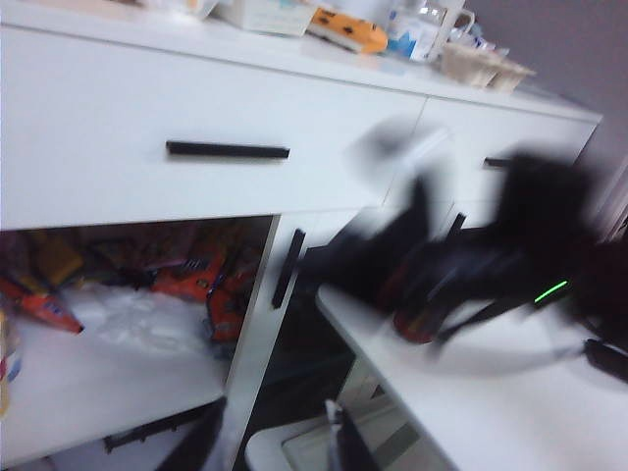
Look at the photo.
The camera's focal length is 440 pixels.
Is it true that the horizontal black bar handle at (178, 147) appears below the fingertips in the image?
No.

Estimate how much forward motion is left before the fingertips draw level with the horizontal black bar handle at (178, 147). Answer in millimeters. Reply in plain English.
The along-axis distance from the fingertips to the horizontal black bar handle at (178, 147) works out to 393 millimeters.

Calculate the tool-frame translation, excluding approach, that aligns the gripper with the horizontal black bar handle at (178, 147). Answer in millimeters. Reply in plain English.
The in-plane displacement from the gripper axis to the horizontal black bar handle at (178, 147) amounts to 147 millimeters left and 67 millimeters down.

